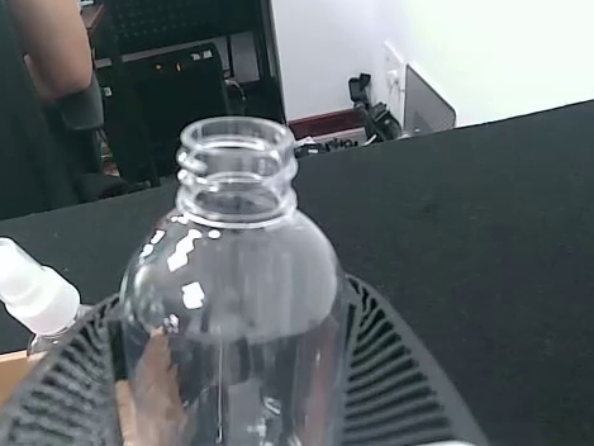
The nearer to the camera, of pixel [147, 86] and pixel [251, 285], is pixel [251, 285].
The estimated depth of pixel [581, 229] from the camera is 35.8 centimeters.
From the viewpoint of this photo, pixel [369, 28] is 152.4 centimeters away.
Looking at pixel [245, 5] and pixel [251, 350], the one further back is pixel [245, 5].
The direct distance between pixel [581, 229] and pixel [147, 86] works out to 119.8 centimeters.
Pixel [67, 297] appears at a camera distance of 20.4 centimeters.
